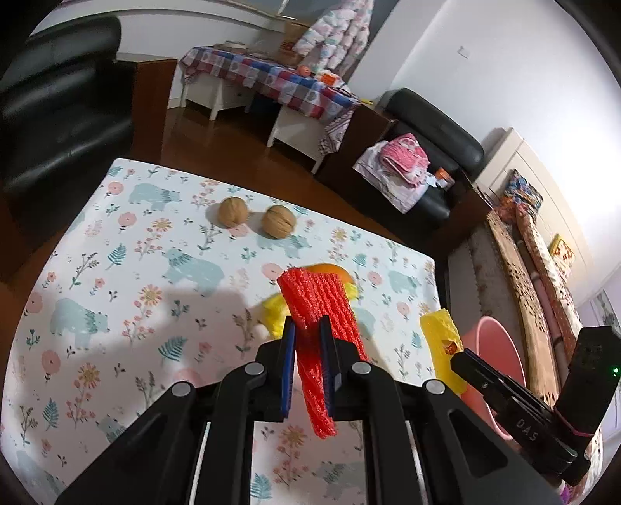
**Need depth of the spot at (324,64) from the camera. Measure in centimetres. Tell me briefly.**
The distance between the lens and the spot at (324,64) is 111.4 centimeters.

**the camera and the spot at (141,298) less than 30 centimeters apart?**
yep

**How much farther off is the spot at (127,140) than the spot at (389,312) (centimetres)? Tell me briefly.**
The extra depth of the spot at (127,140) over the spot at (389,312) is 30.5 centimeters.

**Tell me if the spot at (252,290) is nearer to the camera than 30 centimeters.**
yep

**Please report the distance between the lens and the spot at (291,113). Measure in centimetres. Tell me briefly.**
Looking through the camera, the spot at (291,113) is about 121.6 centimeters away.

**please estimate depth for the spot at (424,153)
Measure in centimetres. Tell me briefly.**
Along the camera's viewing axis, the spot at (424,153) is 124.9 centimeters out.

